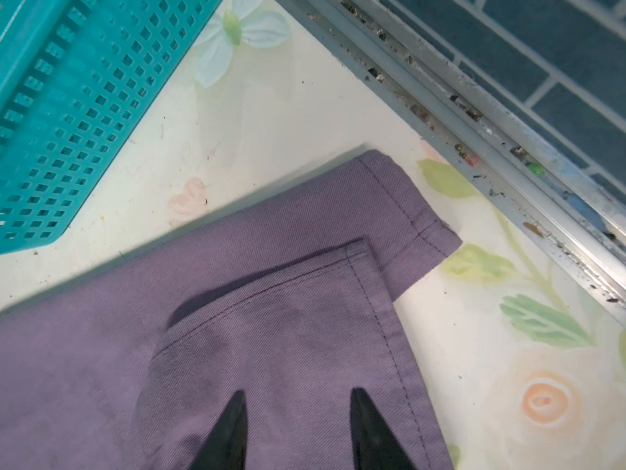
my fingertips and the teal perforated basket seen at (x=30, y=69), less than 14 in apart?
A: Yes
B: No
A
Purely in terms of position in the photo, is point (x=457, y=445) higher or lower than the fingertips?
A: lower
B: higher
A
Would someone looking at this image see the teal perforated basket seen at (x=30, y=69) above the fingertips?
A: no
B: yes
B
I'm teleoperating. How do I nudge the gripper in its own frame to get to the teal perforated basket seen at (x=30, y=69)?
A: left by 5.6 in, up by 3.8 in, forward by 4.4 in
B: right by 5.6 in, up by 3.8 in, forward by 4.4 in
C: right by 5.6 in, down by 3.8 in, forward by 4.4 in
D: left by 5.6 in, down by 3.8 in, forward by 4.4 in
A
